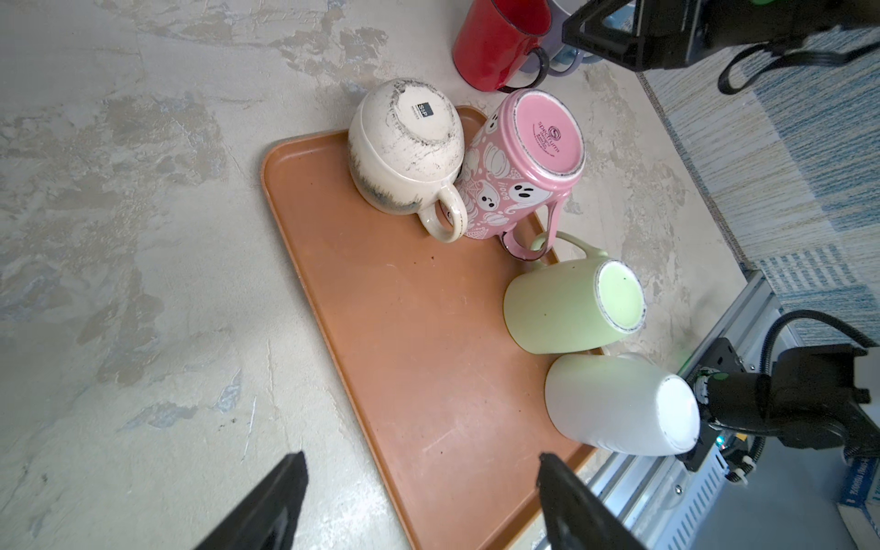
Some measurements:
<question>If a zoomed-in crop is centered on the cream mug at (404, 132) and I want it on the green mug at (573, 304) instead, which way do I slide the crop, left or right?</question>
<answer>Right</answer>
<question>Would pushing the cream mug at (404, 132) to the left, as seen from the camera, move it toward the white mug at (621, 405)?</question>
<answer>No</answer>
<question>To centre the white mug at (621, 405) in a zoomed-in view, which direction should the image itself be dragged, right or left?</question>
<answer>Left</answer>
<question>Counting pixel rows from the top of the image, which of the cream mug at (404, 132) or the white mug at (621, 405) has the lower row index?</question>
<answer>The cream mug</answer>
